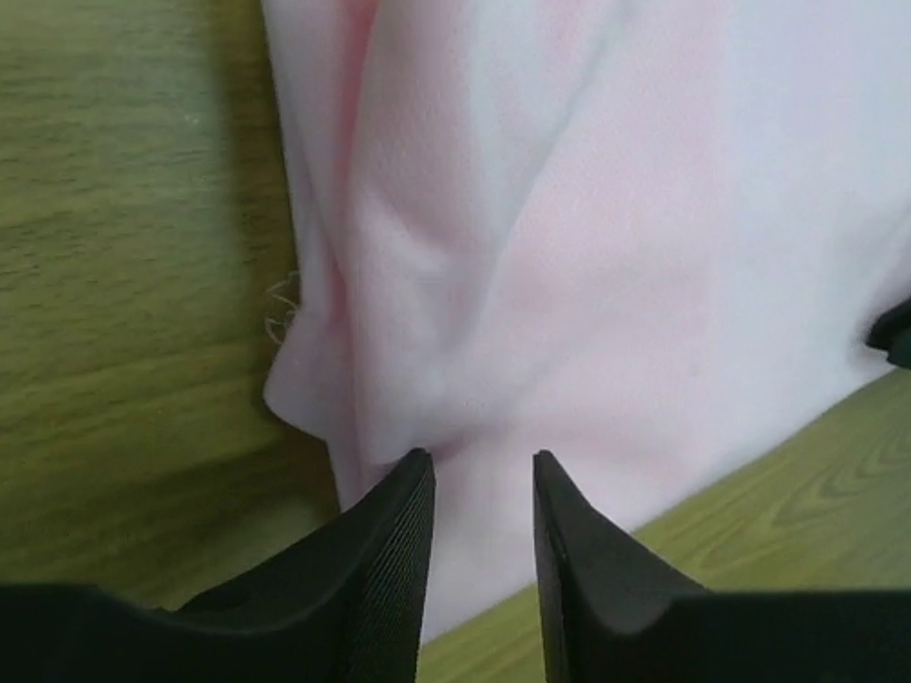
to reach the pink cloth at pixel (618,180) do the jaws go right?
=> Yes.
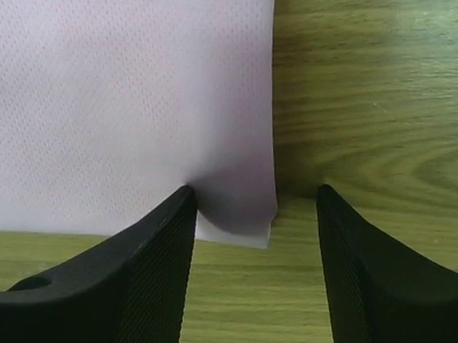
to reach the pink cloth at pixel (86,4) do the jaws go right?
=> No.
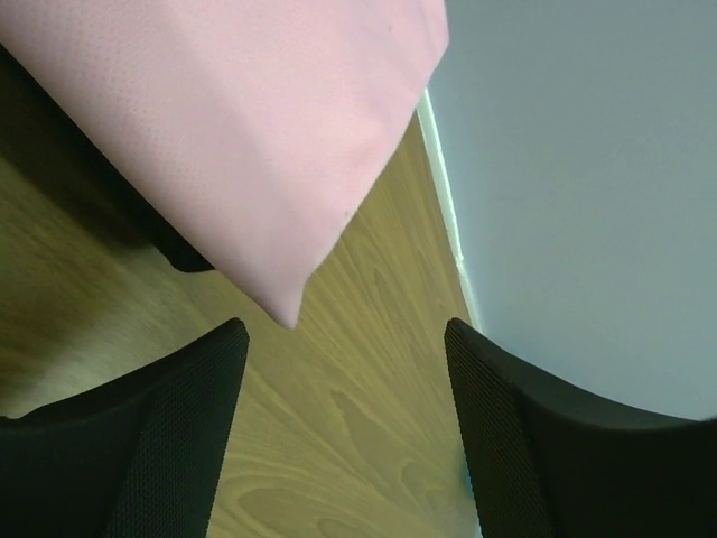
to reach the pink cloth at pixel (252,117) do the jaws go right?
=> No.
